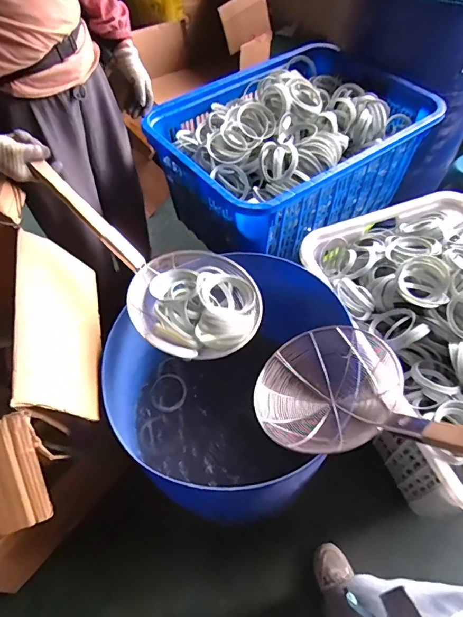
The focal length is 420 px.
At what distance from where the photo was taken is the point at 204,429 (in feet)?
3.99

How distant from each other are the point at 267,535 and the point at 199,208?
1093mm

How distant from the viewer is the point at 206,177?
1091mm

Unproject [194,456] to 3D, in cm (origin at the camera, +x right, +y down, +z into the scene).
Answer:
(-10.3, 41.0, 116.7)

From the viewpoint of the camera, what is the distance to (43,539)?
120.3 cm

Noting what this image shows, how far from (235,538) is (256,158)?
3.941 ft

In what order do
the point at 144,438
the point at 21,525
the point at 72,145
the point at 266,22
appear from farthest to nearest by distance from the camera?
the point at 266,22
the point at 144,438
the point at 72,145
the point at 21,525

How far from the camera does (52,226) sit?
46.16 inches

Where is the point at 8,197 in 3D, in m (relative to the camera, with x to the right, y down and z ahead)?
(-0.532, -0.266, 1.004)

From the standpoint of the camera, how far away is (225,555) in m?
1.35

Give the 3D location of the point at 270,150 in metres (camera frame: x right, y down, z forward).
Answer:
(0.110, -0.447, 1.188)

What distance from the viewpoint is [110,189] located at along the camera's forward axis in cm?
122.3

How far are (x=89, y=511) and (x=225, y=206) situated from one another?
3.286ft

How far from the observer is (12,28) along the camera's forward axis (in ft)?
2.58

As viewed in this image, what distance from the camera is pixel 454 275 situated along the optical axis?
1.00 metres

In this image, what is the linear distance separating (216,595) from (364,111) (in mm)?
1529

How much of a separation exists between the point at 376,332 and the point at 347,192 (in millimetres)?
444

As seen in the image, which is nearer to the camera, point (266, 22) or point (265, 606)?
point (265, 606)

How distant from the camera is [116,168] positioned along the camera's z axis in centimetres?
120.4

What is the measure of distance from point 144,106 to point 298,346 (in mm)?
772

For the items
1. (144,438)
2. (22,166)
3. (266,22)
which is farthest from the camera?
(266,22)

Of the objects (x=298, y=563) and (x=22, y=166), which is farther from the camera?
(x=298, y=563)

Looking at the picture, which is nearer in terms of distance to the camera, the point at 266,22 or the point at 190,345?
the point at 190,345
